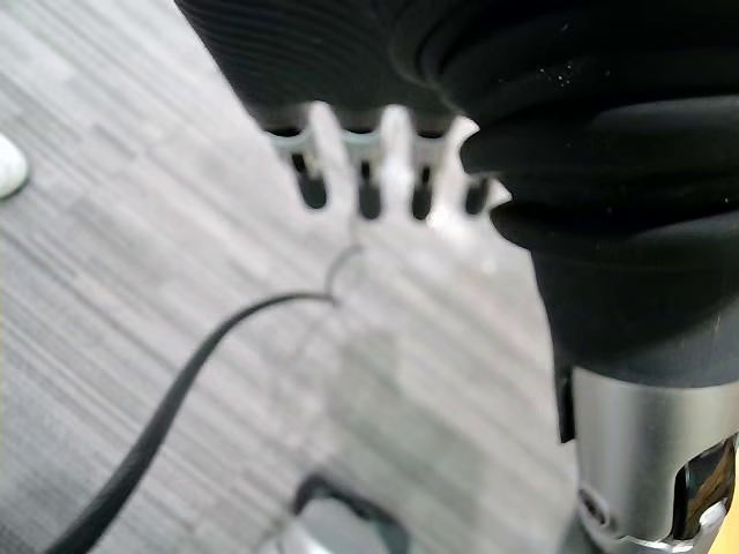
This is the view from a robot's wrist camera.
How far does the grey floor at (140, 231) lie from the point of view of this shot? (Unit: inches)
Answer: Approx. 21.3 in
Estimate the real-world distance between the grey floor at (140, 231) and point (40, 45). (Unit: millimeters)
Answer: Approx. 385 mm
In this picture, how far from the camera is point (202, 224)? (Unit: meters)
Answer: Approx. 0.566 m
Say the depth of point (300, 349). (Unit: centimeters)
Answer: Approx. 56.6 cm
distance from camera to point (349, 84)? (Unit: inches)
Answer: Approx. 3.0 in
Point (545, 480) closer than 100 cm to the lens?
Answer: Yes
